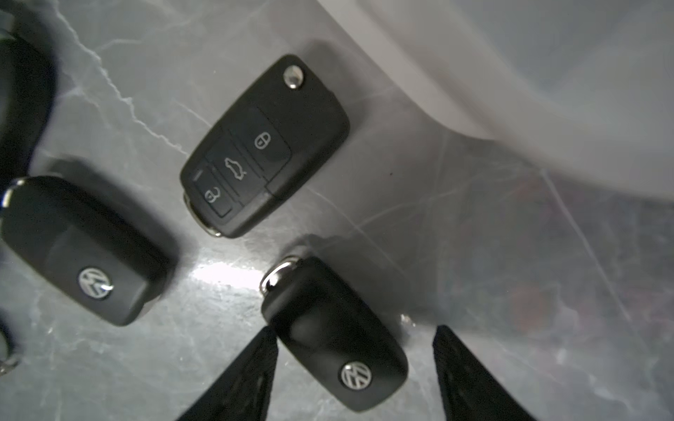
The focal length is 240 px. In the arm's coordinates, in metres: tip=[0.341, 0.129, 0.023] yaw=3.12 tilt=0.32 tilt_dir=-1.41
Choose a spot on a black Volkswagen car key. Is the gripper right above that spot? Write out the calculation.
Black Volkswagen car key: pixel (328, 328)
Spot straight below the gripper: (347, 340)
Gap right in the picture ≈ -0.007 m
Gap up in the picture ≈ 0.008 m
Picture right, in the arm's axes = (cos(yaw), sin(yaw)) = (cos(3.12), sin(3.12)) = (-1.000, 0.022)
Picture up, in the arm's axes = (-sin(yaw), cos(yaw)) = (-0.022, -1.000)
Move = gap right × picture right + gap up × picture up = -0.007 × (-1.000, 0.022) + 0.008 × (-0.022, -1.000) = (0.007, -0.008) m
Target = tip + move = (0.341, 0.129) + (0.007, -0.008) = (0.348, 0.121) m
Length of the move = √(0.007² + (-0.008)²) = 0.011 m
Lined up (within 0.02 m)? 0.011 < 0.02, so yes
